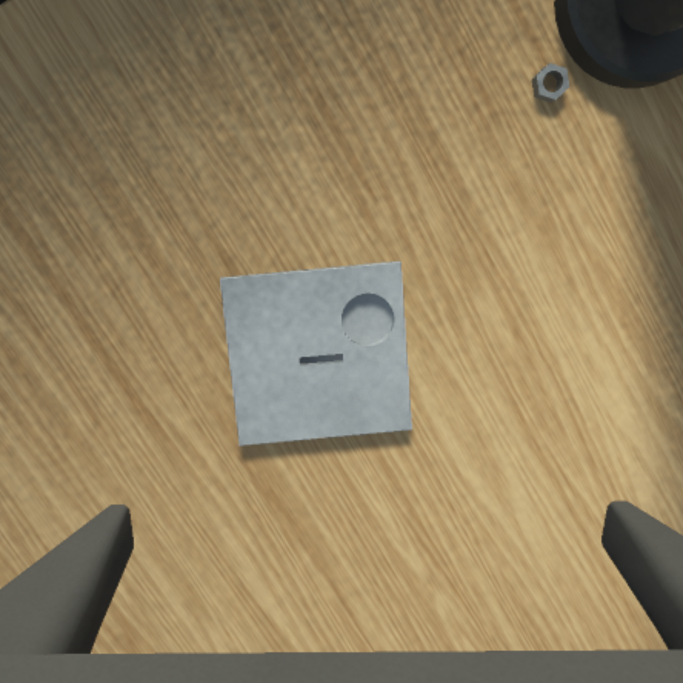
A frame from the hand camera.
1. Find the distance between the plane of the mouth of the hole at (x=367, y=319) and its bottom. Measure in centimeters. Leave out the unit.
0.7
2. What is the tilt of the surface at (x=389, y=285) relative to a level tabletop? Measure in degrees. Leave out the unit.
0
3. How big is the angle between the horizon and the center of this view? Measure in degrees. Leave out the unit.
80
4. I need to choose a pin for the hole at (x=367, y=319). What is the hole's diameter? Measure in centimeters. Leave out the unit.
2.9
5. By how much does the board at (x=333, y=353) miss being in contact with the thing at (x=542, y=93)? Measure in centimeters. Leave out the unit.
11.2
